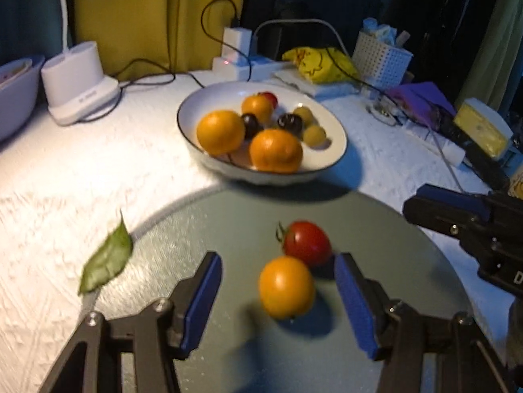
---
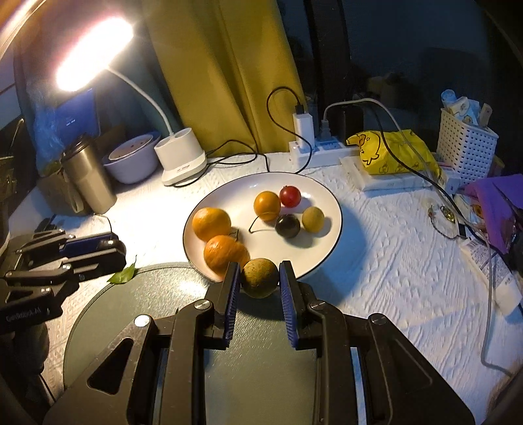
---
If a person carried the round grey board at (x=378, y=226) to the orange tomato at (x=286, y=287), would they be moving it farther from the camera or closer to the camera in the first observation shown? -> closer
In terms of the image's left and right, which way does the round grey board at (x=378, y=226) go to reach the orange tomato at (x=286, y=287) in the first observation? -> left
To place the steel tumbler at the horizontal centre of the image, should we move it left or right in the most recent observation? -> right
